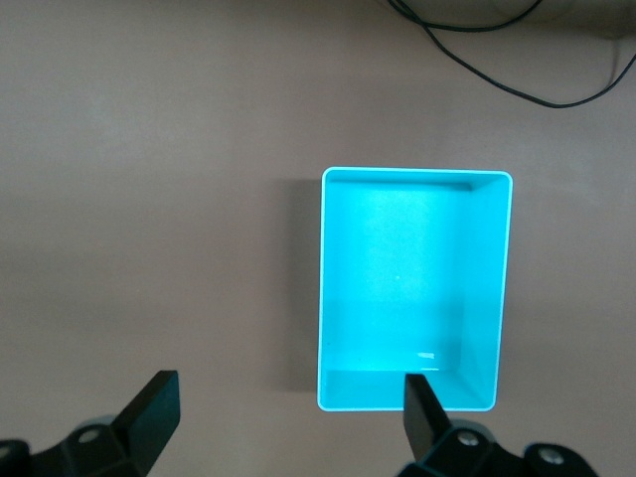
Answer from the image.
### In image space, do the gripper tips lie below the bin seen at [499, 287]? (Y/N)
Y

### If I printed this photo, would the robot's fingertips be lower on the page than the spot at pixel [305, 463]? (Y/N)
N

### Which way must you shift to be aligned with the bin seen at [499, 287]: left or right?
right

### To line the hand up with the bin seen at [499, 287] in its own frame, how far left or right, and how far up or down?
244 mm right / 39 mm down

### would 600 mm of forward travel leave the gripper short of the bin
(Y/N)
N

